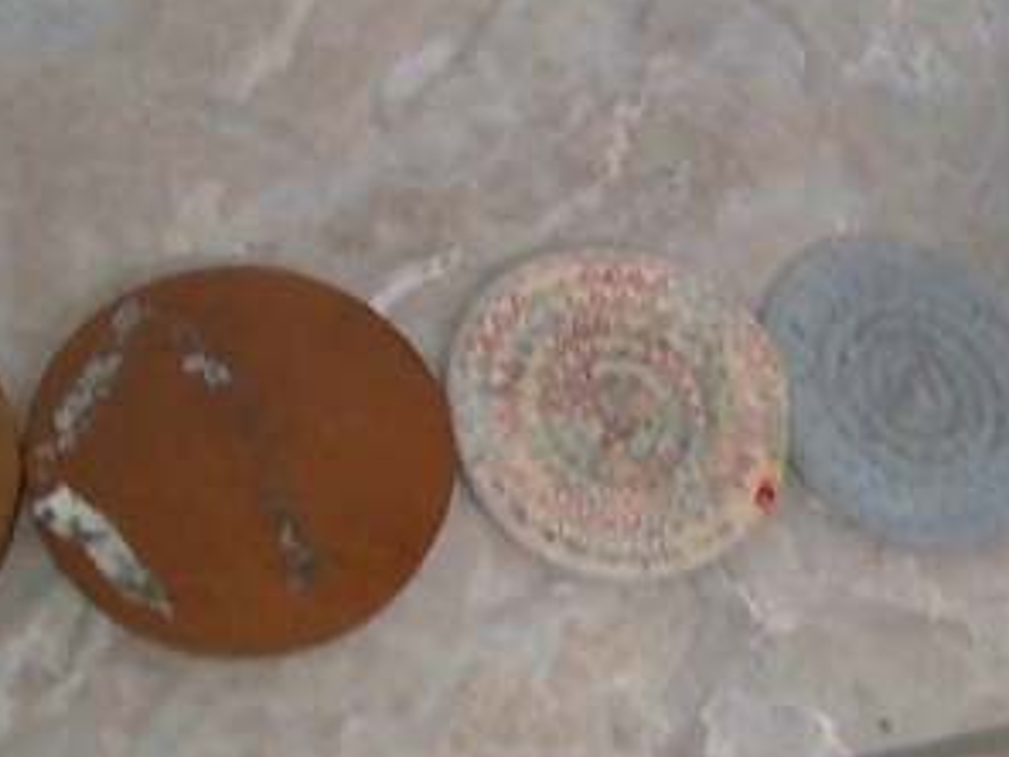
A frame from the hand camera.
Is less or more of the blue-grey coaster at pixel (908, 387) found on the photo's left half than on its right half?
less
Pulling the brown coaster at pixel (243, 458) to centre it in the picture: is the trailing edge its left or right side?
left
